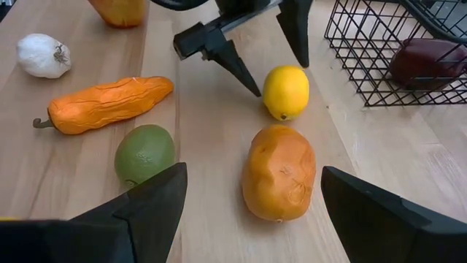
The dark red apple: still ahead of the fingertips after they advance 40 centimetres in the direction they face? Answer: nope
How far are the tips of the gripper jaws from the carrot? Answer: 18.5 centimetres
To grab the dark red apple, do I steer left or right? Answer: right
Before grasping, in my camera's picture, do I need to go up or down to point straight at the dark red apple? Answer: up
